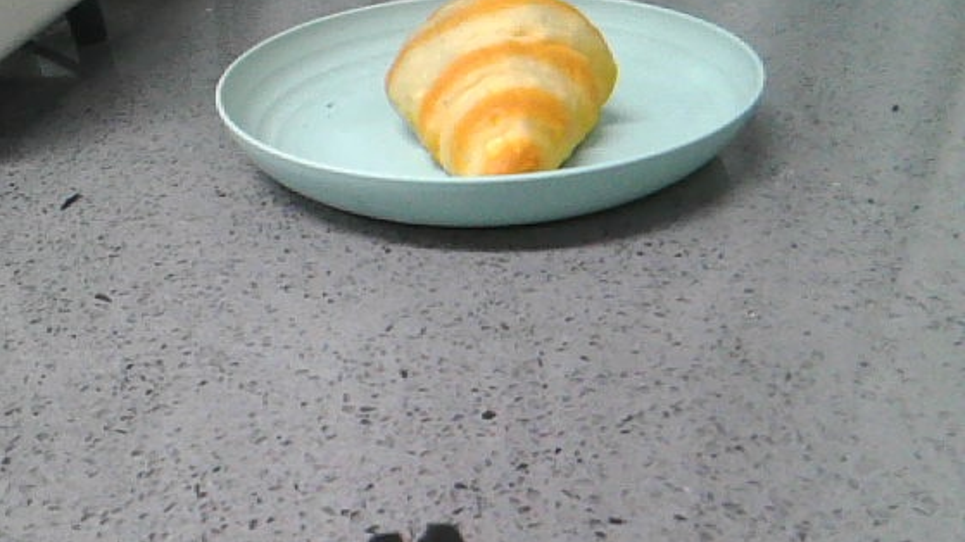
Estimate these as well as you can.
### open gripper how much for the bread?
Around 2.9 in, I'd say.

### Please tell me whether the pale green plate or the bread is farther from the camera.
The pale green plate is the farther one.

